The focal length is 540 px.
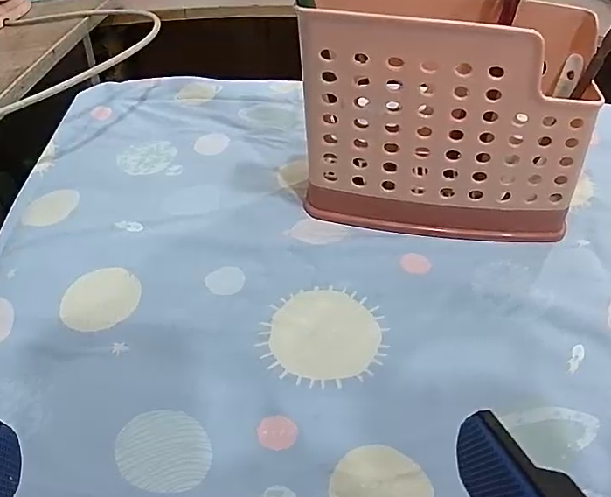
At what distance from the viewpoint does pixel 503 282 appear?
1.052ft

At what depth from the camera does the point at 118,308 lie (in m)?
0.311

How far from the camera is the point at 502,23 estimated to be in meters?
0.295

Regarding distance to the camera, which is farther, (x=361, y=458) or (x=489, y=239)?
(x=489, y=239)

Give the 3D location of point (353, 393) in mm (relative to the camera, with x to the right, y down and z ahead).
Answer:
(26, 74, 270)

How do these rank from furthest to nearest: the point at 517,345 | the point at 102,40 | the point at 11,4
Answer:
the point at 102,40 → the point at 11,4 → the point at 517,345

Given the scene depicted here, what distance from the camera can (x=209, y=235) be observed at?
357mm

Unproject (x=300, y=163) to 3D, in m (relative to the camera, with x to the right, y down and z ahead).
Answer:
(-0.003, -0.066, 0.417)

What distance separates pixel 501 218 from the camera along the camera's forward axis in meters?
0.343

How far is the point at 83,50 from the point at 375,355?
58.1 cm

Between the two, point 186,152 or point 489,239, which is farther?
point 186,152

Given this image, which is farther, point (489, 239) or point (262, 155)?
point (262, 155)

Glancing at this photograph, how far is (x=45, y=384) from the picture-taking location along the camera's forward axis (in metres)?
0.270

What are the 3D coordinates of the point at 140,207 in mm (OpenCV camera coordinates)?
(-121, -30, 381)

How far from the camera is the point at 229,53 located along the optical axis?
0.766m

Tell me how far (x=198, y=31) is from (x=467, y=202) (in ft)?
1.787

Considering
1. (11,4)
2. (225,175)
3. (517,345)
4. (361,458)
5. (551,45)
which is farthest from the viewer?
(11,4)

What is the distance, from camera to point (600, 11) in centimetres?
67.0

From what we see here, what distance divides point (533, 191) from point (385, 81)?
122mm

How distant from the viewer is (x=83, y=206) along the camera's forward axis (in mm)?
385

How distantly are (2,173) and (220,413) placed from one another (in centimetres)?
51.6

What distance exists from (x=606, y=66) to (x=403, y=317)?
0.690 m

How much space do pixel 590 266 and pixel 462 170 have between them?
113 millimetres
